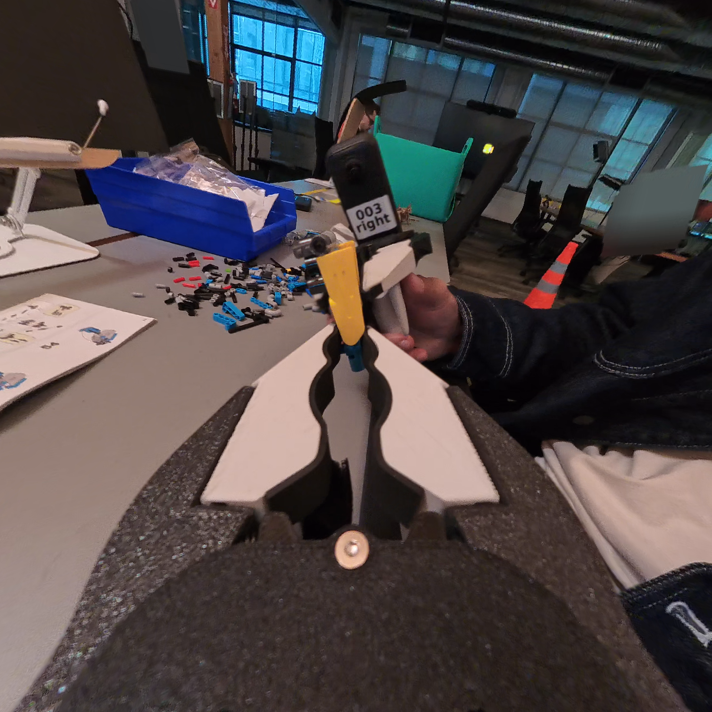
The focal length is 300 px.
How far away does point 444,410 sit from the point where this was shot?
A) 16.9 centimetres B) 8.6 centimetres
B) 8.6 centimetres
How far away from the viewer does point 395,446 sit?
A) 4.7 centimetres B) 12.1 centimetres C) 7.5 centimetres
C) 7.5 centimetres
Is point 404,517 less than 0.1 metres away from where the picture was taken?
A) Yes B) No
A) Yes
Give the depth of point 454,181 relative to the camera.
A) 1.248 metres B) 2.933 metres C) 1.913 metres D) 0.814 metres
A) 1.248 metres
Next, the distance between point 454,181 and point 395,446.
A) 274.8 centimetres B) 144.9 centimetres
B) 144.9 centimetres
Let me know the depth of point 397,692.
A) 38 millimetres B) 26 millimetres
A) 38 millimetres
